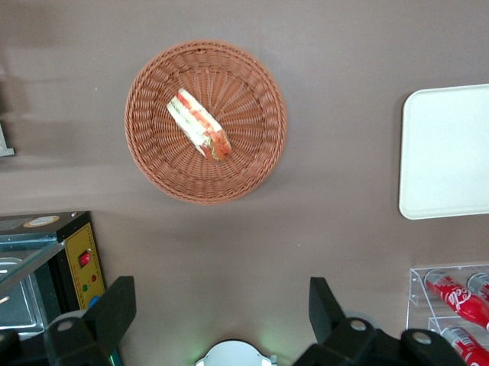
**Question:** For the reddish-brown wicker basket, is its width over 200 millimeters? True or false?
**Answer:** True.

